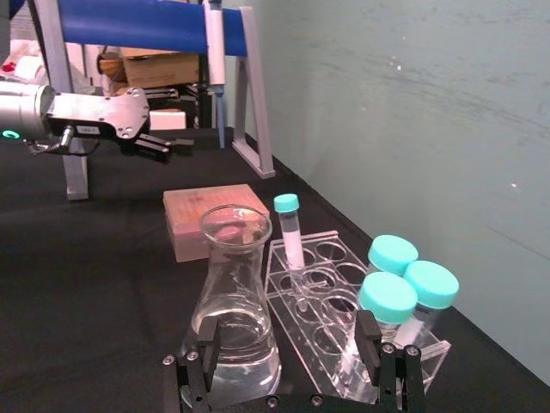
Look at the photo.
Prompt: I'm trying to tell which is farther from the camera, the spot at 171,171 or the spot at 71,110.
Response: spot at 171,171

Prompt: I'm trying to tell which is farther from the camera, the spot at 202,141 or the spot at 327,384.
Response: spot at 202,141

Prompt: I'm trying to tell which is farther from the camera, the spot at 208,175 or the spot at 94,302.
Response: spot at 208,175

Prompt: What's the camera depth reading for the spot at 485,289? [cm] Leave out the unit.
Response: 63.5

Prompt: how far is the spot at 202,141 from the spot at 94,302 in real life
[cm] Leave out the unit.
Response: 48.2

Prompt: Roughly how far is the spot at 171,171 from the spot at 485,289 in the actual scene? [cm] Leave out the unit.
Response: 62.4

